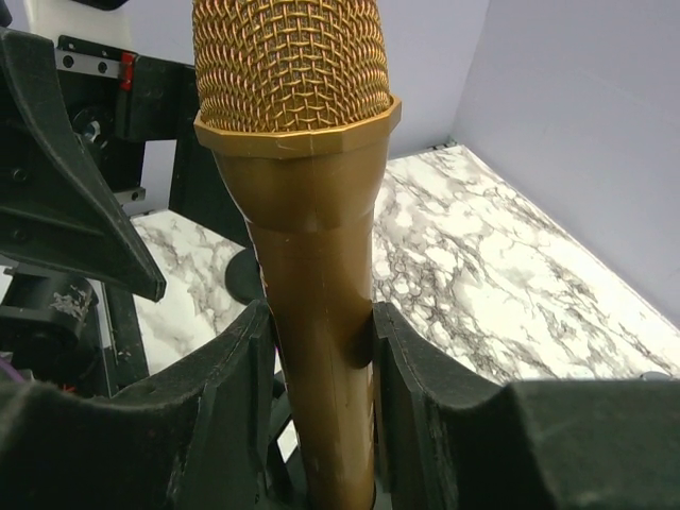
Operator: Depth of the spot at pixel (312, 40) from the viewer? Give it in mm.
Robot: I'd say 82 mm.
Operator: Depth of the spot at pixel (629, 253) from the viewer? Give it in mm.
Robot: I'd say 663 mm.
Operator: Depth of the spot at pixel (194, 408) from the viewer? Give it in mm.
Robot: I'd say 65 mm.
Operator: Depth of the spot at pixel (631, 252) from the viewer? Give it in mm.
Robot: I'd say 661 mm.
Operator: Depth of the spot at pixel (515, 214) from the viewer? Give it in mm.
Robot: I'd say 769 mm.
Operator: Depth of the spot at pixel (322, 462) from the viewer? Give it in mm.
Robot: I'd say 159 mm.
